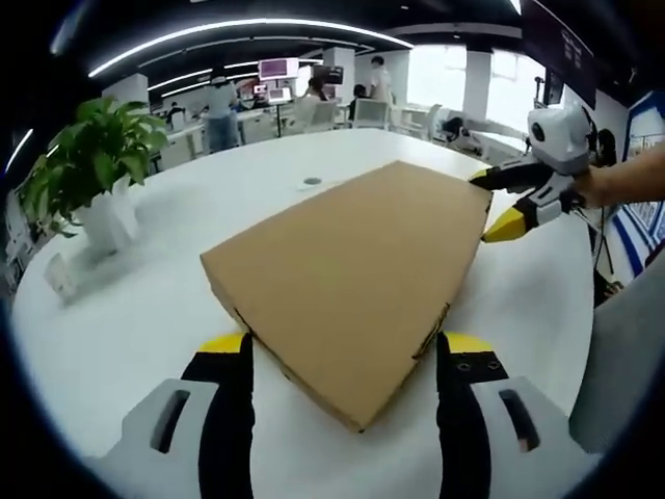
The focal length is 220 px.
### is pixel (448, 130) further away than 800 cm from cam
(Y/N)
N

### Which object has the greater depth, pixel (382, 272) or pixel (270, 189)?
pixel (270, 189)

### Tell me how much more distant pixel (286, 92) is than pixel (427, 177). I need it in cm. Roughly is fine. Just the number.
256

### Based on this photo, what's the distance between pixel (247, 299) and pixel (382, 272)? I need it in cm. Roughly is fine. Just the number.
8

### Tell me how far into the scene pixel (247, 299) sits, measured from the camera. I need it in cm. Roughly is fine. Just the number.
11

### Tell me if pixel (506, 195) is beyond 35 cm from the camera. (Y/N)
Y

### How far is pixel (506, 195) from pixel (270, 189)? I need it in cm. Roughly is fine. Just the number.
59

